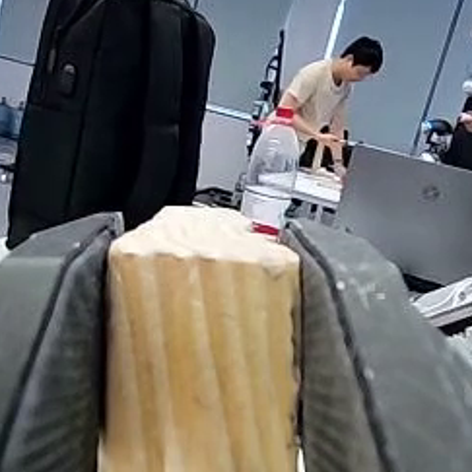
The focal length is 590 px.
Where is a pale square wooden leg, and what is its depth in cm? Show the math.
Pixel: (199, 428)
Opposite edges: (103, 421), (293, 430)
Apparent size = sqrt((293 - 103)**2 + (430 - 421)**2) = 190 px
Actual size ~ 2.7 cm
Distance = focal length * actual size / apparent size = 590 * 2.7 / 190 = 8.4 cm
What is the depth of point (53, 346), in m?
0.064
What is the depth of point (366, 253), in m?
0.084
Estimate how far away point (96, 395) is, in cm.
8.0
